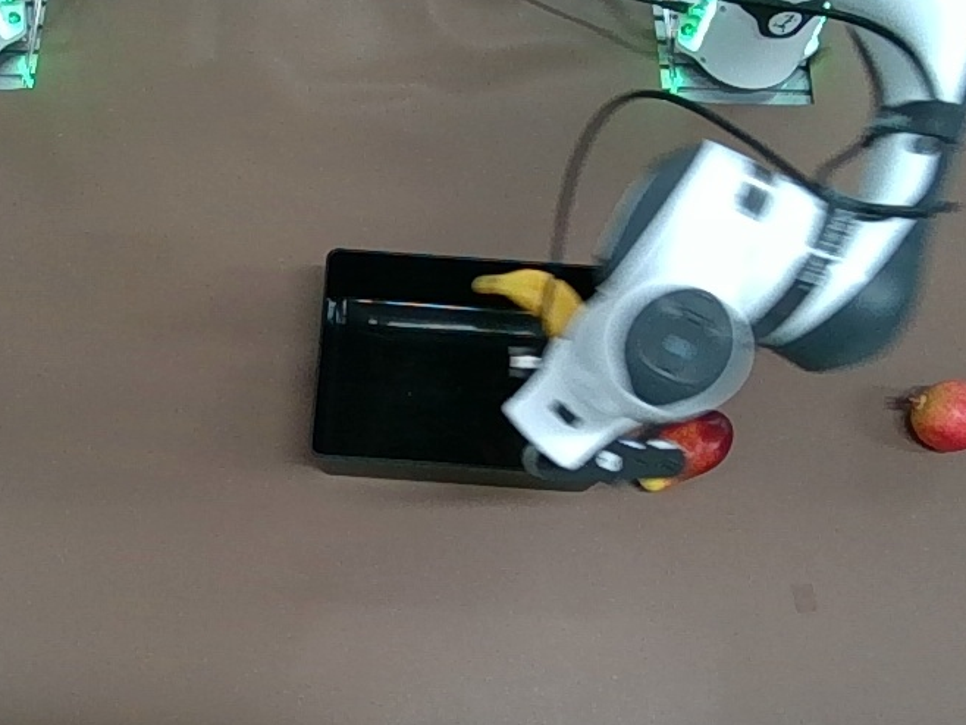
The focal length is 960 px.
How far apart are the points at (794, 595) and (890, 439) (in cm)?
22.5
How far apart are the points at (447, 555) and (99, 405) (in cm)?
43.7
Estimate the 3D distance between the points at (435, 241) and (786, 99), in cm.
51.3
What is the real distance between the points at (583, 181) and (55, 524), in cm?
76.6
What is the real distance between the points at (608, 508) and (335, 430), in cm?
32.1
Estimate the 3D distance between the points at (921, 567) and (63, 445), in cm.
96.9
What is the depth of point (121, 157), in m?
1.225
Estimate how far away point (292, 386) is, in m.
1.126
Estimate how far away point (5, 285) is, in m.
1.164
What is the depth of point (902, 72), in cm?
59.2
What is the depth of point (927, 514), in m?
1.075
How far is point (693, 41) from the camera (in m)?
1.263
